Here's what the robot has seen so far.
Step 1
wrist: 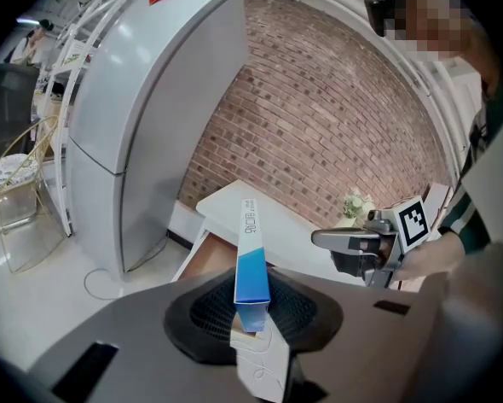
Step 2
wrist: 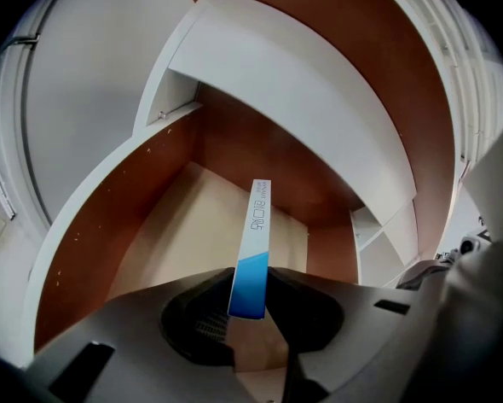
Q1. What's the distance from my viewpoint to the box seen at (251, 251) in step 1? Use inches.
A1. 4.2 inches

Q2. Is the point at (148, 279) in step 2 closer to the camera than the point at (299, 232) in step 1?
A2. yes

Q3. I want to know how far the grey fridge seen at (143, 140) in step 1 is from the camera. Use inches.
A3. 14.1 inches

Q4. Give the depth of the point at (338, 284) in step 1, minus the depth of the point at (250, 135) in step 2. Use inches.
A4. -3.5 inches

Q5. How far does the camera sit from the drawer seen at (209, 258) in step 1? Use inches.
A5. 18.6 inches

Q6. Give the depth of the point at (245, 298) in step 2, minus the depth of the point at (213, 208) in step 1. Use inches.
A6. -11.4 inches

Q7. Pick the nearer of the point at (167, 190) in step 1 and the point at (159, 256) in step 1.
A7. the point at (167, 190) in step 1

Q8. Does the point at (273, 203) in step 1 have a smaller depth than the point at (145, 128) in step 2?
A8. no

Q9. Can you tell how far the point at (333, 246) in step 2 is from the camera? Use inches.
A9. 7.6 inches

